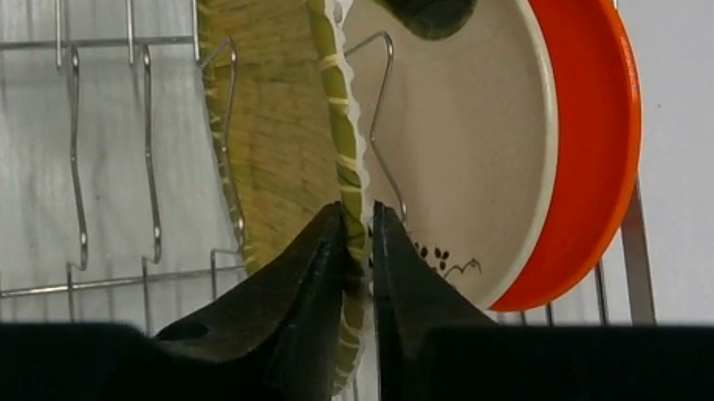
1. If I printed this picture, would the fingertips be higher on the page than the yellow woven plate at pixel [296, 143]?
no
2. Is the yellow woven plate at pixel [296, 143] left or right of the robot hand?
left
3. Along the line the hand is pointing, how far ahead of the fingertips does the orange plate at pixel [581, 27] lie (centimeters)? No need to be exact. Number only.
8
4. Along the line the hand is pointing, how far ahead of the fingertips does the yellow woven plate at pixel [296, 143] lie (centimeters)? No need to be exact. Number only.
6
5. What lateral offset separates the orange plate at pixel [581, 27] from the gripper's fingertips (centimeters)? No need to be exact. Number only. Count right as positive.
7
